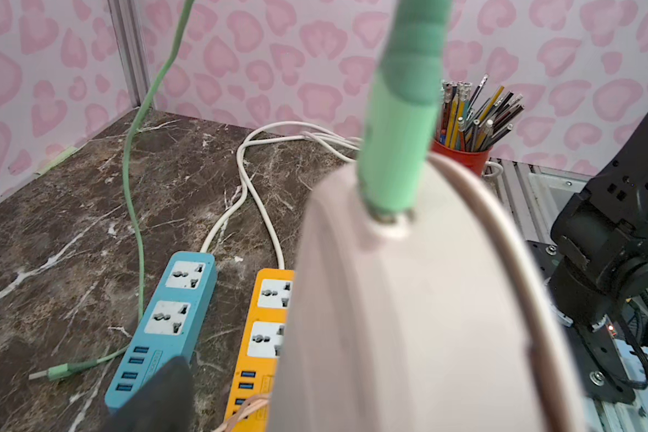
### Am I to the right of the blue power strip, meaning I should slide left?
yes

### how far is the blue power strip in front of gripper along the direction its pointing
I need it in centimeters. Round it.
about 19 cm

